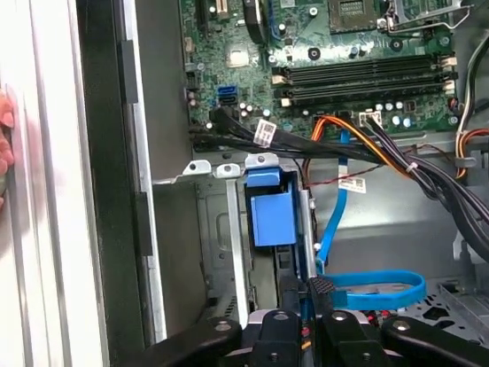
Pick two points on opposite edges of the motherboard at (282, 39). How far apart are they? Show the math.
True span ≈ 24.3 cm
Edge pixels: (184, 39), (451, 39)
Span in the image = 451 - 184 = 267 px
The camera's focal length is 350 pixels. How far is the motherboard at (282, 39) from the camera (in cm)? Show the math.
Distance = focal length × true span / span in the image = 350 × 24.3 / 267 = 31.9 cm
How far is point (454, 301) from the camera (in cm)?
28.9
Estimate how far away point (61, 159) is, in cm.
35.2
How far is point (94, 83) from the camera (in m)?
0.169
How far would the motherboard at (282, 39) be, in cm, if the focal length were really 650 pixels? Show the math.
Distance = focal length × true span / span in the image = 650 × 24.3 / 267 = 59.2 cm
